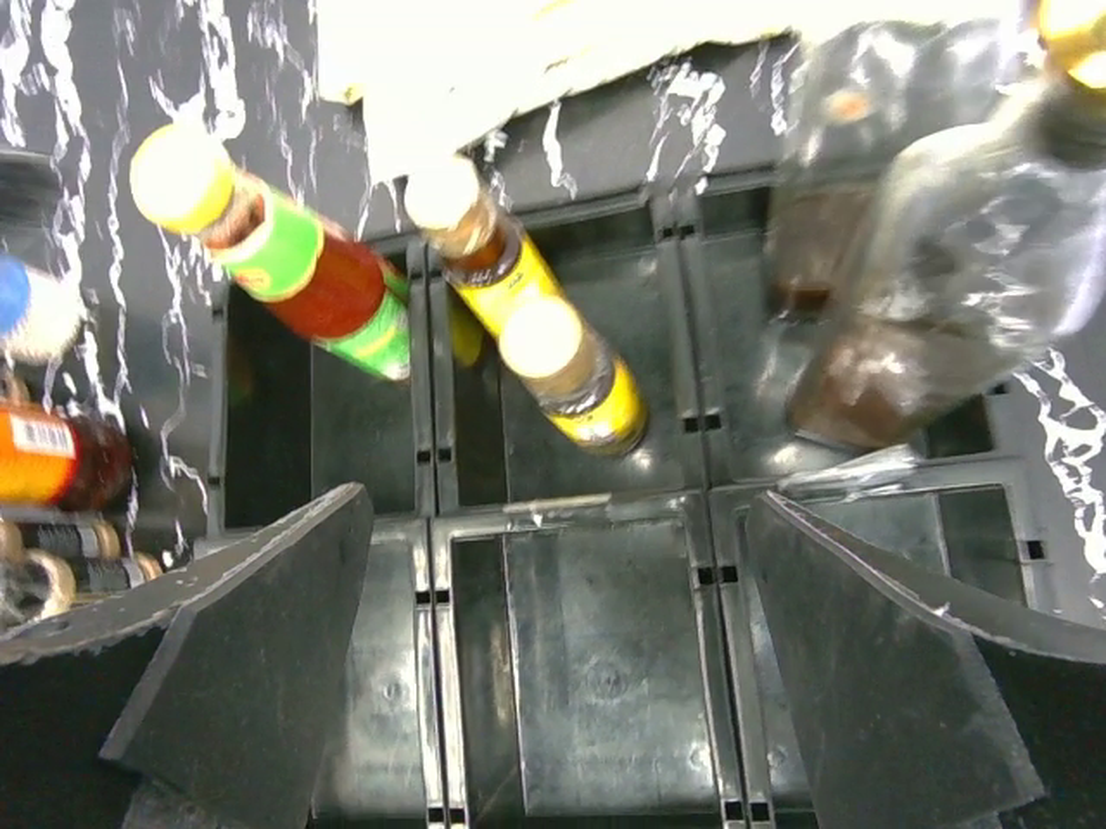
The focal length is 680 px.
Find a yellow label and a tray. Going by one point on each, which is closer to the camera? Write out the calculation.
Yellow label: at (531, 280), depth ≈ 30.9 cm
Tray: at (584, 712), depth ≈ 34.6 cm
Depths: 30.9 < 34.6
Closer to the camera: yellow label
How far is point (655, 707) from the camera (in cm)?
34.0
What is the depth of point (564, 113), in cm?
41.9
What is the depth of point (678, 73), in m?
0.41
